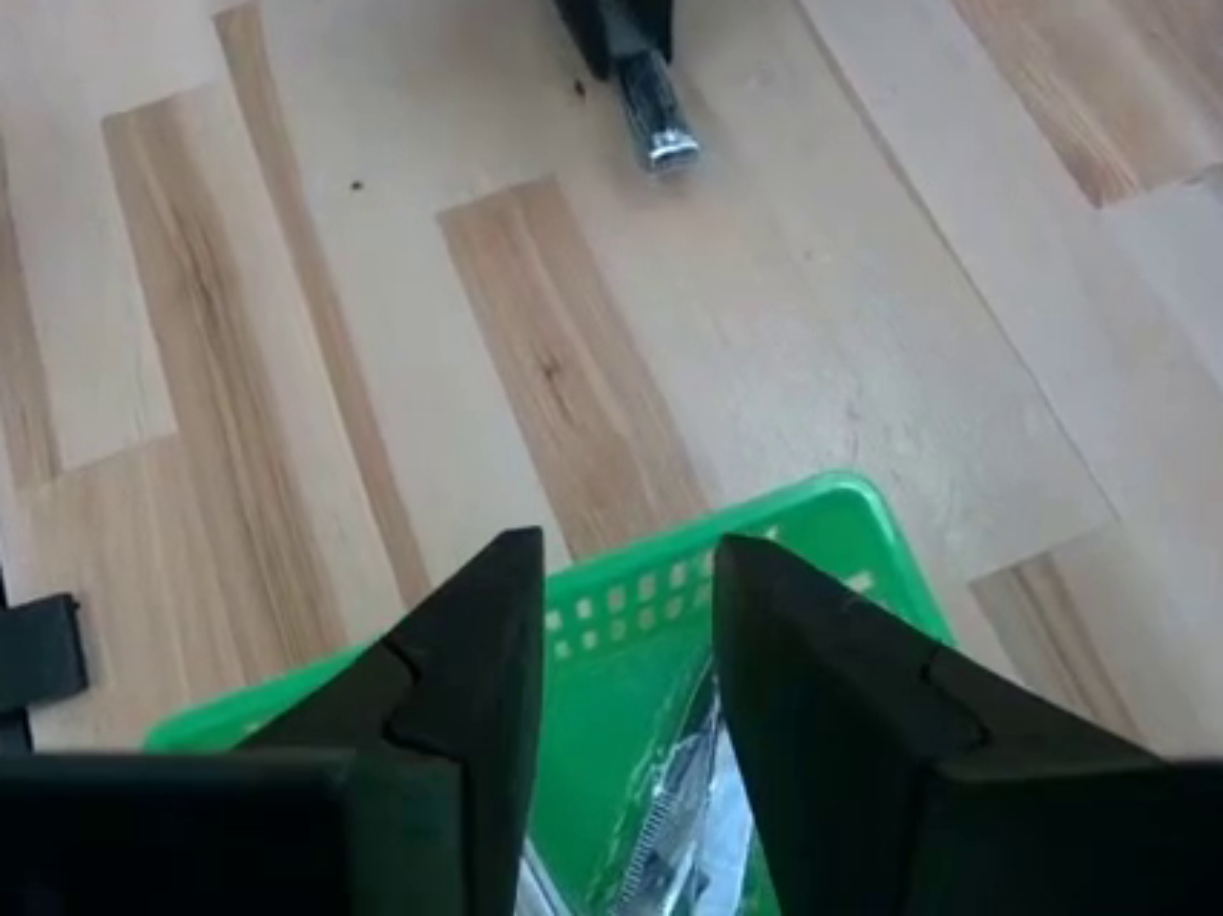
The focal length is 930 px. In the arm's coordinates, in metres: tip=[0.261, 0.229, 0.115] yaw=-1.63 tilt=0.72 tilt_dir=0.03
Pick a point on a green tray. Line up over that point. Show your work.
Green tray: pixel (627, 601)
Going straight down, the gripper lands at: (624, 662)
Gap right in the image ≈ 0.000 m
Gap up in the image ≈ 0.010 m
Image right, in the arm's axes = (cos(yaw), sin(yaw)) = (cos(-1.63), sin(-1.63)) = (-0.059, -0.998)
Image up, in the arm's axes = (-sin(yaw), cos(yaw)) = (0.998, -0.059)
Move = gap right × image right + gap up × image up = 0.000 × (-0.059, -0.998) + 0.010 × (0.998, -0.059) = (0.010, -0.001) m
Goal = tip + move = (0.261, 0.229) + (0.010, -0.001) = (0.271, 0.228) m
Length of the move = √(0.010² + (-0.001)²) = 0.010 m
Lined up before the move (within 0.02 m)? 0.010 < 0.02, so yes
